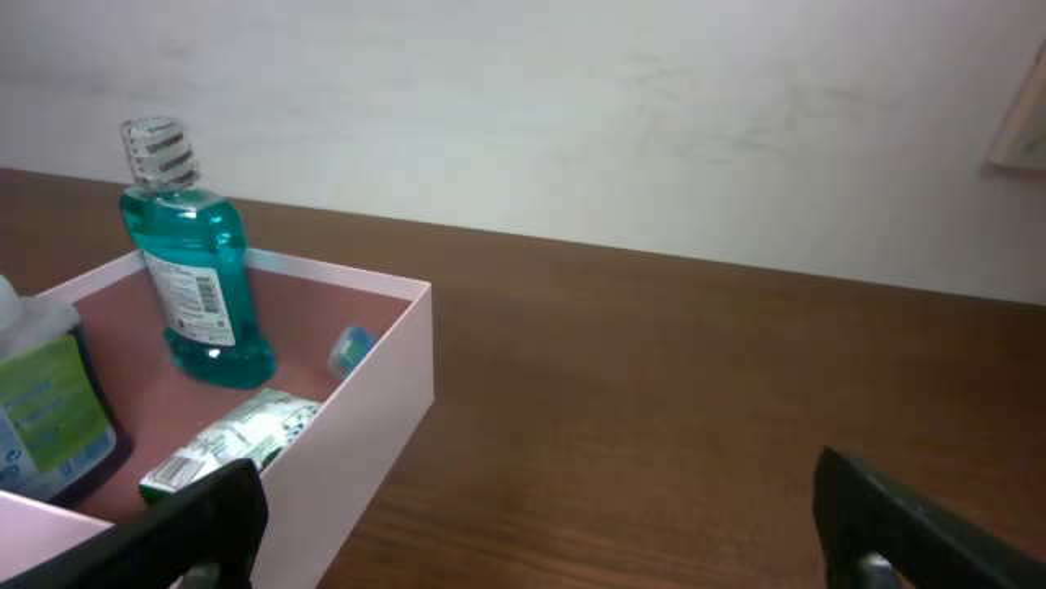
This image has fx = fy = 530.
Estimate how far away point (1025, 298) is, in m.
0.557
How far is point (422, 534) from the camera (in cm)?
27.8
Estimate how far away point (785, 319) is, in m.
0.501
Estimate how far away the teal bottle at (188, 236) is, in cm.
32.5
